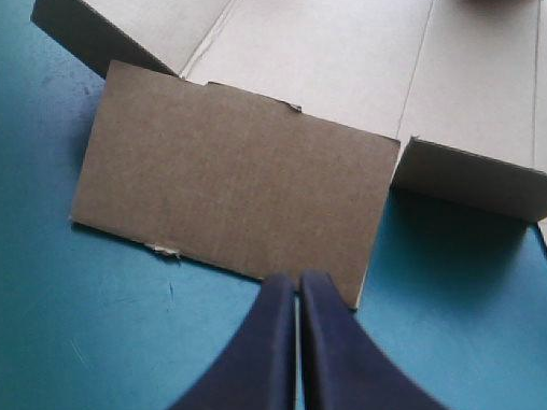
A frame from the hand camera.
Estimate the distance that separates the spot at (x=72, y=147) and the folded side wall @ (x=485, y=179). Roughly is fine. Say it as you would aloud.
Eleven inches.

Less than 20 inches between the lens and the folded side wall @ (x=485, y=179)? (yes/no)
Yes.

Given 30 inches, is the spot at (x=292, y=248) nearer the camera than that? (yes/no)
Yes.

